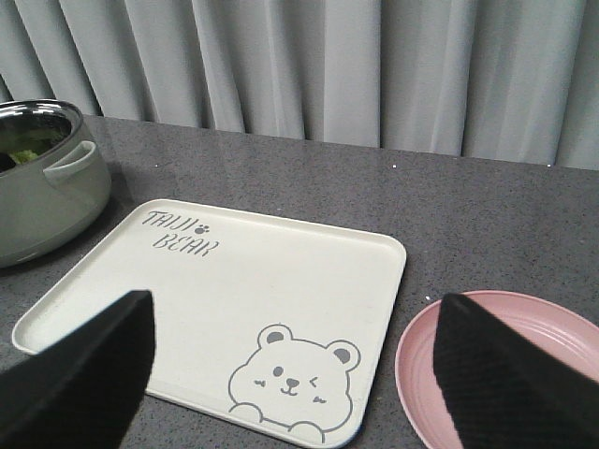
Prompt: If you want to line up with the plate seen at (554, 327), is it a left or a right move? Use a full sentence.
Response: Measured against the claw, the plate seen at (554, 327) lies right.

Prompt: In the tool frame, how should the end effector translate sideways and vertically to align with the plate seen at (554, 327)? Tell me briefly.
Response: You'd move 24 cm to the right and 18 cm down.

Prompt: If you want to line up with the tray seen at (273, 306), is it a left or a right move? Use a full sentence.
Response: Measured against the claw, the tray seen at (273, 306) lies left.

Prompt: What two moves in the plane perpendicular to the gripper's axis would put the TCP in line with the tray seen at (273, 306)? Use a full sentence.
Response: Move the gripper 2 cm to the left and 20 cm down.

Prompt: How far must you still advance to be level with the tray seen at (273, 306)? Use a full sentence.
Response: The along-axis distance from the fingertips to the tray seen at (273, 306) works out to 33 cm.

